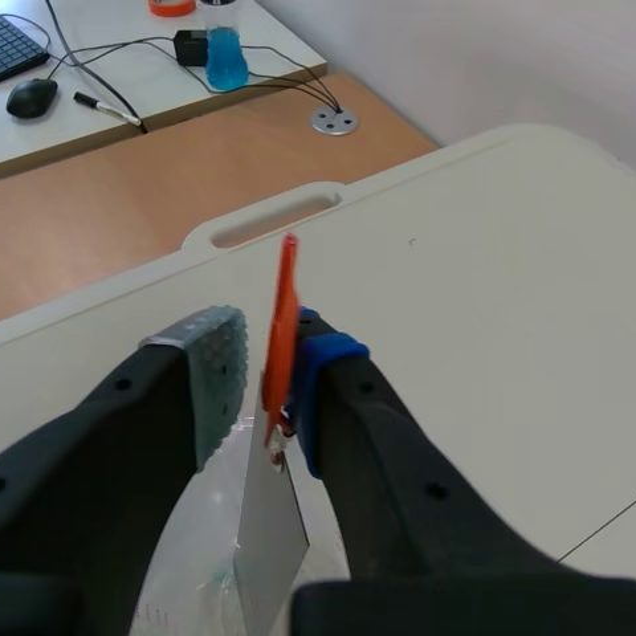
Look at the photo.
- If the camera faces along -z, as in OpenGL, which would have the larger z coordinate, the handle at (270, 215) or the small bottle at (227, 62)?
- The handle.
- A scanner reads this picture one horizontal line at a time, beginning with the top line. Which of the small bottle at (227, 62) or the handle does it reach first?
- The small bottle.
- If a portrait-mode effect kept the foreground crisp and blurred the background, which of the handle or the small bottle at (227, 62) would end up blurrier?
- The small bottle.
